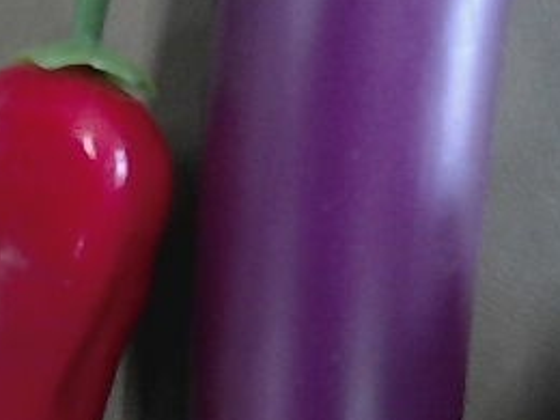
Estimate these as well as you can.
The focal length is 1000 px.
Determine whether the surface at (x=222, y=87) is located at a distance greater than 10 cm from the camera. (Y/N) Y
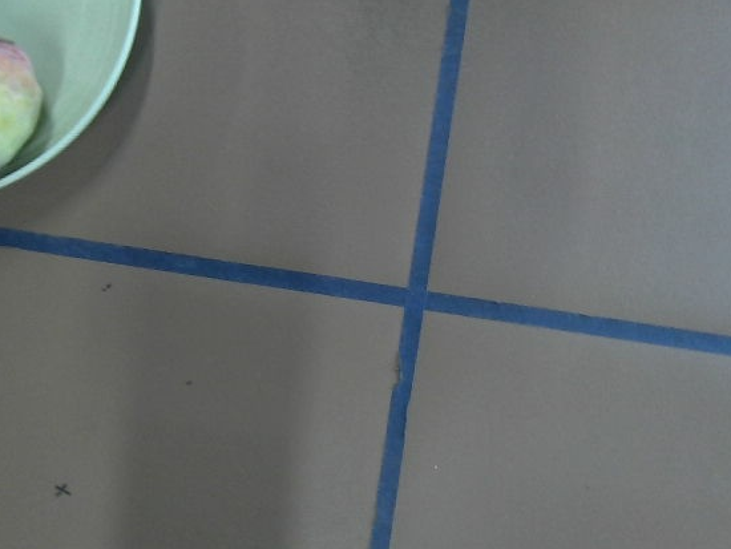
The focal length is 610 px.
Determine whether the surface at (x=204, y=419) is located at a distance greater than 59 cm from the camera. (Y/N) N
